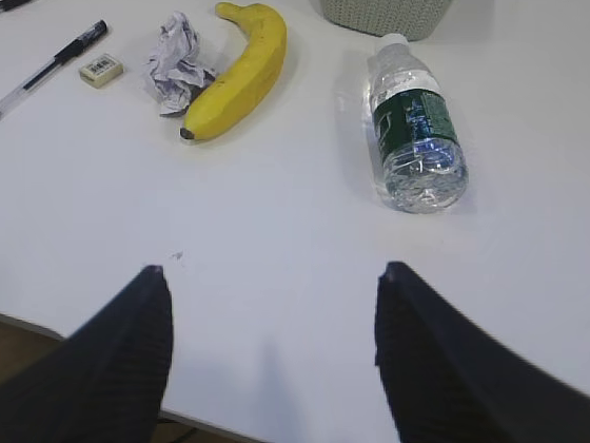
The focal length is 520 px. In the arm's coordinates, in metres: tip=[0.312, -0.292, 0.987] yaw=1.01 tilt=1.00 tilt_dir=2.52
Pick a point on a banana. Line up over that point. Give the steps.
Banana: at (238, 68)
Going straight down, the gripper lands at: (235, 418)
Offset right in the picture: about -0.003 m
Offset up in the picture: about 0.271 m
Picture right, in the arm's axes = (cos(yaw), sin(yaw)) = (cos(1.01), sin(1.01)) = (0.532, 0.847)
Picture up, in the arm's axes = (-sin(yaw), cos(yaw)) = (-0.847, 0.532)
Move = offset right * picture right + offset up * picture up = -0.003 * (0.532, 0.847) + 0.271 * (-0.847, 0.532) = (-0.231, 0.142) m
New position = tip + move = (0.312, -0.292) + (-0.231, 0.142) = (0.081, -0.150) m
Length of the move = sqrt((-0.231)^2 + 0.142^2) = 0.271 m
Already lined up (within 0.02 m)? 0.271 >= 0.02, so no
